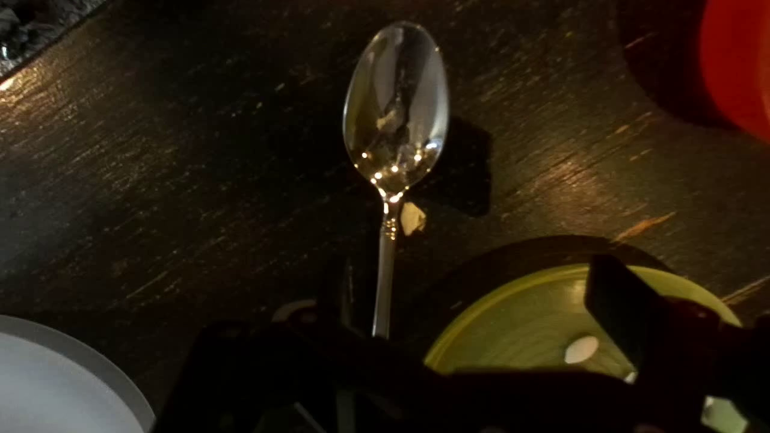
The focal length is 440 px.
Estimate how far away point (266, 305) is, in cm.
22.2
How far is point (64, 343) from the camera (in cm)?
21.7
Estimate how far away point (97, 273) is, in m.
0.211
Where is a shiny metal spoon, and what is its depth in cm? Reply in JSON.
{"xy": [397, 108], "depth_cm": 17.9}
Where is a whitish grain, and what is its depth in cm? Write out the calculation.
Location: (581, 349)
Edge pixels: (564, 358), (598, 341)
Span in the image = sqrt((598 - 564)**2 + (358 - 341)**2) = 38 px
Physical span ~ 2.0 cm
Depth = focal length * physical span / span in the image = 440 * 2.0 / 38 = 23.2 cm
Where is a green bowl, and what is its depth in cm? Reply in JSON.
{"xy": [511, 319], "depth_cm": 22.5}
